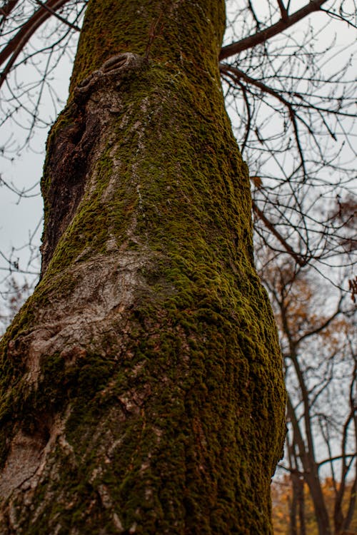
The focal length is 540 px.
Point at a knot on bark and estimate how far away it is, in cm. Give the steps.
Pixel: (108, 73)
Edge pixels: (74, 94), (140, 55)
Apparent span = sqrt((140 - 74)^2 + (94 - 55)^2) = 77 px
Physical span: about 18.0 cm
Distance from the camera = focal length * physical span / apparent span = 540 * 18.0 / 77 = 126.2 cm
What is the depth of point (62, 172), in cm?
125.0
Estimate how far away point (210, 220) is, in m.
1.09
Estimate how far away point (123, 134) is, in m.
1.17
